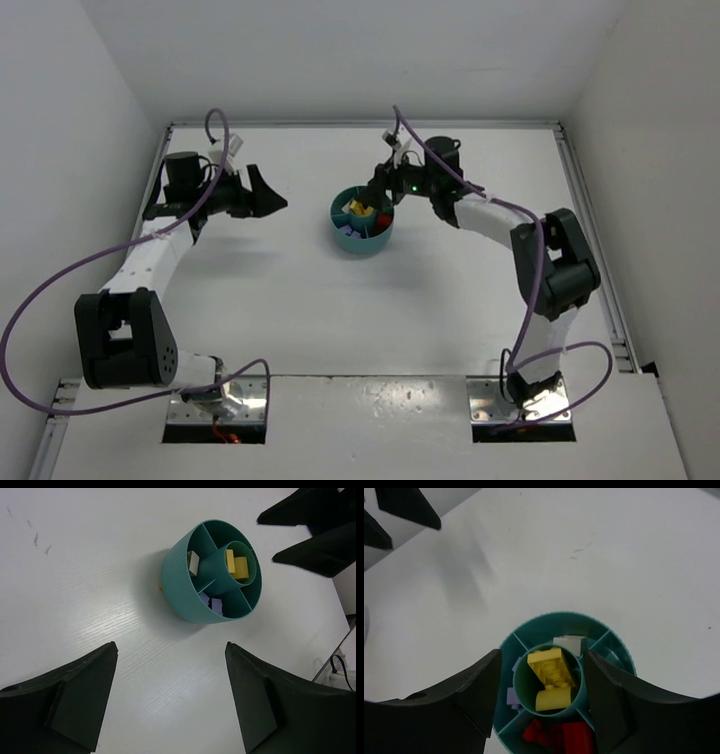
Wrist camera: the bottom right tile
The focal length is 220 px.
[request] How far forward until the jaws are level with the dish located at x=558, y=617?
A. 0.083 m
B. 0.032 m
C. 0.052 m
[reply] A
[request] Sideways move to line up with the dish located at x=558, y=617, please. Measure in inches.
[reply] 0.7 in to the right
